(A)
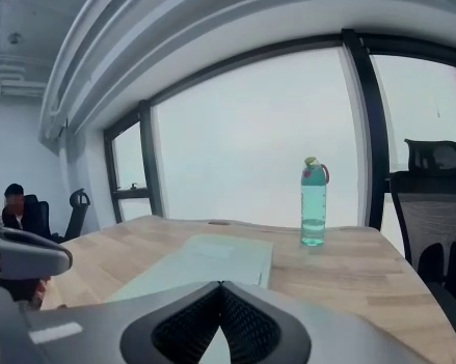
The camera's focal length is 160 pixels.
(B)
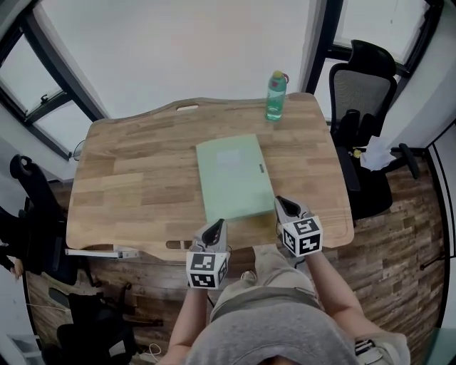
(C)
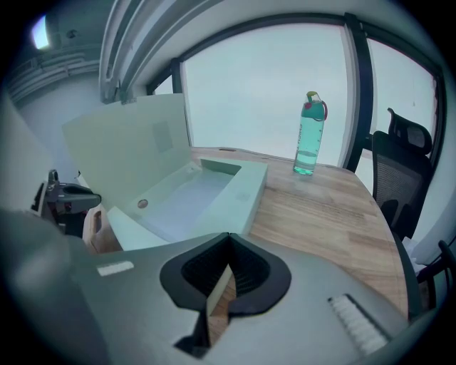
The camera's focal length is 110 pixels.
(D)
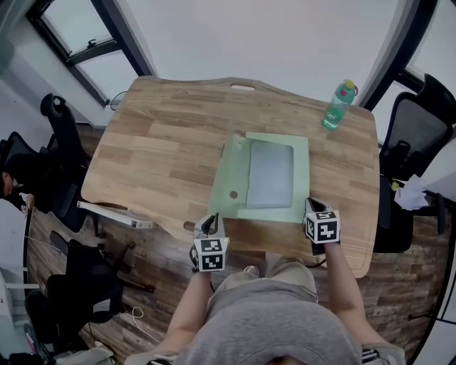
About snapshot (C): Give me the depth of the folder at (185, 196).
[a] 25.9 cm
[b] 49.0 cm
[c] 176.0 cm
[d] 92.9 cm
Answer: [a] 25.9 cm
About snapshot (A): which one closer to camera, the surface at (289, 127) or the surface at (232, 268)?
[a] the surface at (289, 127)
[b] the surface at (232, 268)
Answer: [b] the surface at (232, 268)
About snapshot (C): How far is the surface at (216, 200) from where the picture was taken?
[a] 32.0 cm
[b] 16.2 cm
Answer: [b] 16.2 cm
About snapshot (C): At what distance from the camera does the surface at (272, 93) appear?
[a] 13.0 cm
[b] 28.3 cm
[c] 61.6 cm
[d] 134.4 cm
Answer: [c] 61.6 cm
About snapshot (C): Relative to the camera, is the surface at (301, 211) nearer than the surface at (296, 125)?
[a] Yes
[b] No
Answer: [a] Yes
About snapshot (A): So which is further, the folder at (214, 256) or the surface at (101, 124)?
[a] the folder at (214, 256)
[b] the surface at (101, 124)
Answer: [b] the surface at (101, 124)
